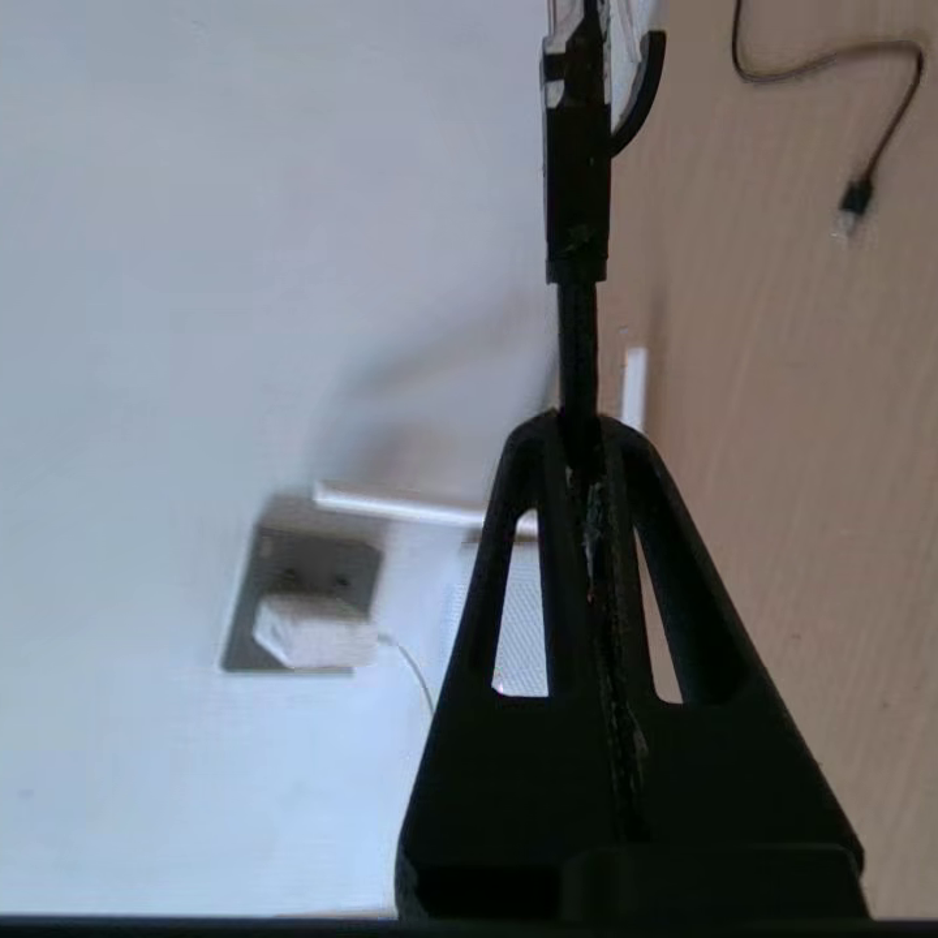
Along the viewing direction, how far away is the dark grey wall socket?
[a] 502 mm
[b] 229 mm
a
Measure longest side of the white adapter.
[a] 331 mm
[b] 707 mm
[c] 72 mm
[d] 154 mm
c
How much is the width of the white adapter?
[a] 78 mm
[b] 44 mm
b
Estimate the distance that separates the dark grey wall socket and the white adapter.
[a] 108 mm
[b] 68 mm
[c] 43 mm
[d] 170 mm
c
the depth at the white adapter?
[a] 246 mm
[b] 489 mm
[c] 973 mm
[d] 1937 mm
b
